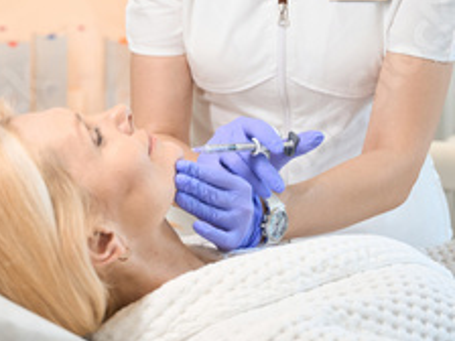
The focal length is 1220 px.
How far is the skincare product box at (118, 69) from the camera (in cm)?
301.8
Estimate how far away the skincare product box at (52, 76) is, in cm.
299.6
